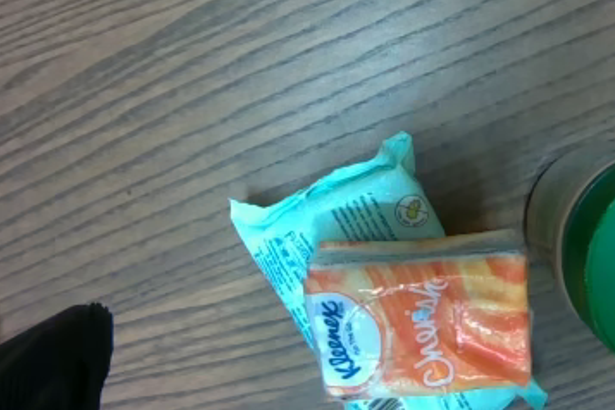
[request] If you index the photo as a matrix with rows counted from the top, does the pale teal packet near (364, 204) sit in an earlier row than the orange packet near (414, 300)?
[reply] yes
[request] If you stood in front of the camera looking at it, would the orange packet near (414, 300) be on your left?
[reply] yes
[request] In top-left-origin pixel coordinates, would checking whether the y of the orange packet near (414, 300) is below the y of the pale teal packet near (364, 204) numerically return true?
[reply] no
